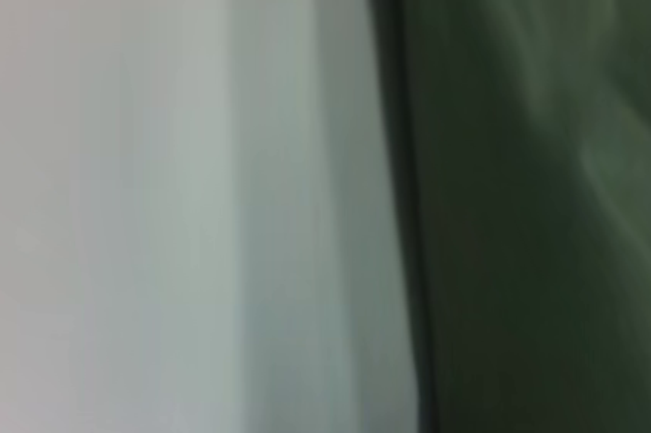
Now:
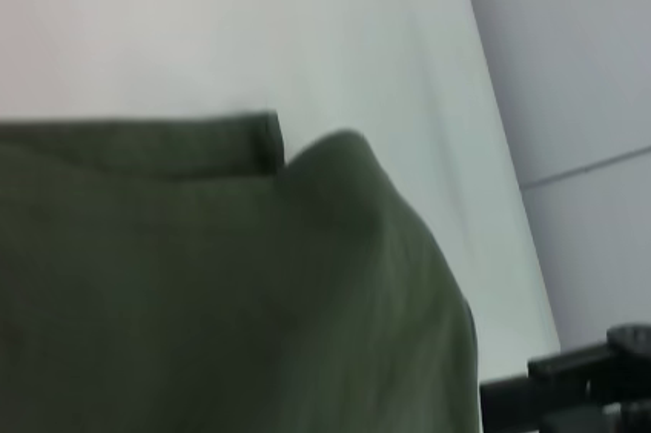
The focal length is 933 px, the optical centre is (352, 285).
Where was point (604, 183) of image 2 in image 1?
out of view
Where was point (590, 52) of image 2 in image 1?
out of view
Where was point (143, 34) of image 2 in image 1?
out of view
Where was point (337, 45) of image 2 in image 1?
out of view
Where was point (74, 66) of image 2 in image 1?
out of view
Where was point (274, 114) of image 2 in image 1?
out of view
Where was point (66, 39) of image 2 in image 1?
out of view
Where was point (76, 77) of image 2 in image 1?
out of view
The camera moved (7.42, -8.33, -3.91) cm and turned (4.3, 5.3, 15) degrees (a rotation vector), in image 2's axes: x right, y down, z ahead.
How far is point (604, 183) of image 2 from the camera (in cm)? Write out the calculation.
Match in image 1: out of view, so can't triangulate
Depth by eye: about 76.6 cm
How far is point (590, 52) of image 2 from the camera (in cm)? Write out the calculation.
Match in image 1: out of view, so can't triangulate
Depth by eye: about 75.9 cm
